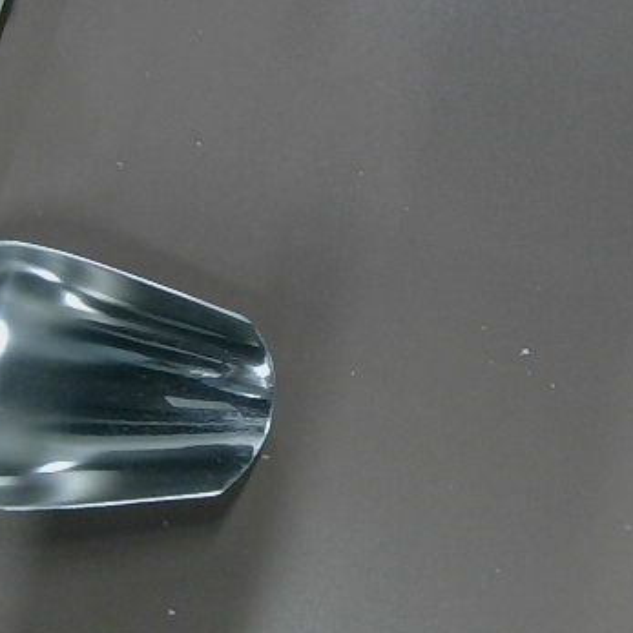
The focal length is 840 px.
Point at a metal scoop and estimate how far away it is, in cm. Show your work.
Position in the image: (31, 376)
Endpoints: (20, 243), (20, 508)
Apparent size = 508 - 243 = 265 px
Physical size ~ 10.1 cm
Depth = focal length * physical size / apparent size = 840 * 10.1 / 265 = 32.0 cm
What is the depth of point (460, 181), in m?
0.352
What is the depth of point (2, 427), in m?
0.326
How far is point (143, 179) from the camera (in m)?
0.354
